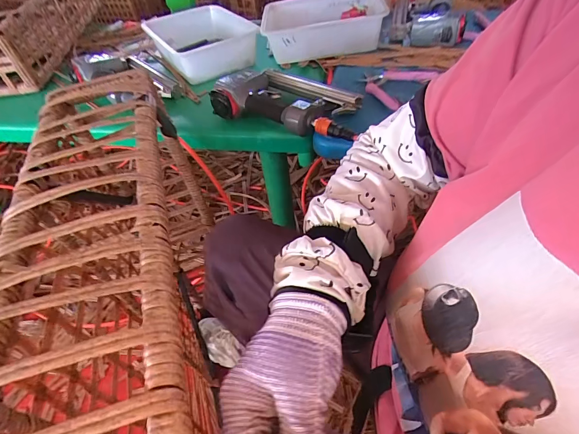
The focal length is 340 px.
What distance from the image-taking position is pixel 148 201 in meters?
0.28

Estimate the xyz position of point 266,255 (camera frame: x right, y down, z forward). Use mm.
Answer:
(-33, 57, 496)

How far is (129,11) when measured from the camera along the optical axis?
1775 millimetres

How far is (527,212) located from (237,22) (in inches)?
30.14

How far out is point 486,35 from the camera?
23.0 centimetres

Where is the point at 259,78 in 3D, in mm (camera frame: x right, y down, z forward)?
(-55, -257, 622)

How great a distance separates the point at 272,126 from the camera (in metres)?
0.59

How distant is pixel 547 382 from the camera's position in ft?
0.52

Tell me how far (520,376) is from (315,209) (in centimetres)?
16.9

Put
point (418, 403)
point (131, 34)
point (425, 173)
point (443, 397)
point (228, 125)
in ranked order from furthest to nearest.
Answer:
point (131, 34) > point (228, 125) > point (425, 173) > point (418, 403) > point (443, 397)

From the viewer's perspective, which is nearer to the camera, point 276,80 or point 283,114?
point 283,114

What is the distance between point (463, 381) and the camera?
0.20 meters

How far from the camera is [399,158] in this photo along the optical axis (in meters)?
0.29

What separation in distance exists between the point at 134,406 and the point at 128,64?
78.6cm

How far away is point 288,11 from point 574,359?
90.1 centimetres

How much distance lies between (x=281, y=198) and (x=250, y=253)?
0.40 m

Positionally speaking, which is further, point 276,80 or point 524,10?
point 276,80

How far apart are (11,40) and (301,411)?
91.5cm

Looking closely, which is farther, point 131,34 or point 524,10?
point 131,34

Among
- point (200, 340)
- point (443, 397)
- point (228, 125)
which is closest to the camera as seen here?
point (443, 397)

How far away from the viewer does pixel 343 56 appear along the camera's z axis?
2.297ft

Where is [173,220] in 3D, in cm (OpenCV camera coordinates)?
(-23.8, 0.7, 69.0)

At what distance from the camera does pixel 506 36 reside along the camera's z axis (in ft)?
0.67
